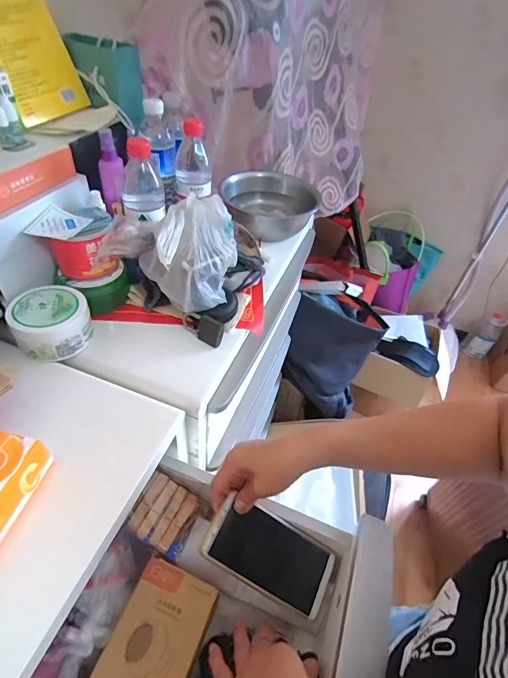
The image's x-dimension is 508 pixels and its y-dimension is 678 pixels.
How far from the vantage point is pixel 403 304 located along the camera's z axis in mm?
1672

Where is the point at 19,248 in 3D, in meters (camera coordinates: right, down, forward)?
(-0.306, -0.118, 0.490)

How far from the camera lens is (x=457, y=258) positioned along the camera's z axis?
6.334 ft

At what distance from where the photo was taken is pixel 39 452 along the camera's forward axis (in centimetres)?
36.3

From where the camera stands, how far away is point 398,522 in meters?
1.35

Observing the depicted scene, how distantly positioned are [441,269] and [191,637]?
2001 mm

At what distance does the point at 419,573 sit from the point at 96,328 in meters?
1.31

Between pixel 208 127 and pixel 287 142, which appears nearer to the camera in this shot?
pixel 208 127

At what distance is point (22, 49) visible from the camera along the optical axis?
1.716ft

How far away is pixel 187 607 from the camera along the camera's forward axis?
39.4 cm

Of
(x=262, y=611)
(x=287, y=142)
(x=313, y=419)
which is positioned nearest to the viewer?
(x=262, y=611)

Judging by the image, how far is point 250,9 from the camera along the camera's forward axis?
0.58 m

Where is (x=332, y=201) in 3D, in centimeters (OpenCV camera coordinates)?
(22.2, -38.7, 105.8)

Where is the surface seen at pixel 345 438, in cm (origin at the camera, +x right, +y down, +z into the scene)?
(9.7, 10.5, 39.8)

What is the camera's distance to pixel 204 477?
47.2 cm

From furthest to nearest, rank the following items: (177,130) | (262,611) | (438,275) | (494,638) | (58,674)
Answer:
(438,275) > (177,130) > (262,611) > (58,674) > (494,638)

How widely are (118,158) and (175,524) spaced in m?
0.52

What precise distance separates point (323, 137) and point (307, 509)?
1.03m

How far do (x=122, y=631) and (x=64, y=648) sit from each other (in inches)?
2.10

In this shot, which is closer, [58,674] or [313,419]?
[58,674]

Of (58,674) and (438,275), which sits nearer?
(58,674)

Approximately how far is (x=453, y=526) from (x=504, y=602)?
1127mm

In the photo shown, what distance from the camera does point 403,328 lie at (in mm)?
1551
